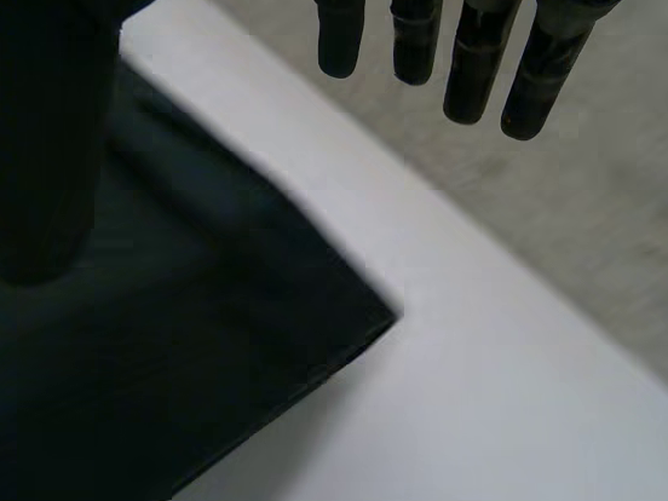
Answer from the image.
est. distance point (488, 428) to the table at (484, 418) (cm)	1
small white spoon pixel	not in view
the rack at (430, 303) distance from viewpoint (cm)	not in frame
